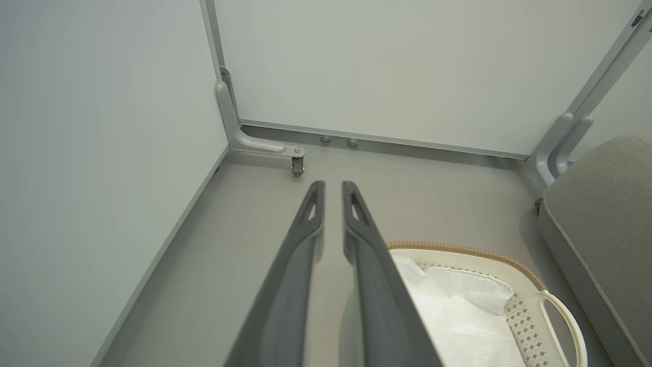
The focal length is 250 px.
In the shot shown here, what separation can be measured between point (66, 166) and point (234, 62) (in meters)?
0.49

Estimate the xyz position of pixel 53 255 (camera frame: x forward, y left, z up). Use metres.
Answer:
(0.252, 0.298, -0.089)

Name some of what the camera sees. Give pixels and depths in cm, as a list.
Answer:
- pale wall panels (357, 66): 62.9 cm
- basket (458, 249): 41.2 cm

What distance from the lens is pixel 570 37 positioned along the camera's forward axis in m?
0.54

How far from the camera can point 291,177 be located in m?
0.72

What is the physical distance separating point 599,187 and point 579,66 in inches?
13.27

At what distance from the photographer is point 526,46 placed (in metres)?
0.56

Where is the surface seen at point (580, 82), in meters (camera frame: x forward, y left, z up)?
(0.602, -0.650, 0.231)

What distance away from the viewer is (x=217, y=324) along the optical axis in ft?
1.43

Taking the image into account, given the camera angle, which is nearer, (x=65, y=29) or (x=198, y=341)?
(x=65, y=29)

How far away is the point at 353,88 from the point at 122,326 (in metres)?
0.71

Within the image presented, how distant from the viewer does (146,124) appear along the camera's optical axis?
37.0 centimetres

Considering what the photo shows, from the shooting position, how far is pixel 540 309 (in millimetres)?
366

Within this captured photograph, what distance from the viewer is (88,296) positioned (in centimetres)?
30.1

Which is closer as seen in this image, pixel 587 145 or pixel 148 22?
pixel 148 22

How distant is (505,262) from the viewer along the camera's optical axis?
0.41m

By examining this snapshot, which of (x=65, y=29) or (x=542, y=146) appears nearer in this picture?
(x=65, y=29)

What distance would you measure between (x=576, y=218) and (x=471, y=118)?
34.5 cm
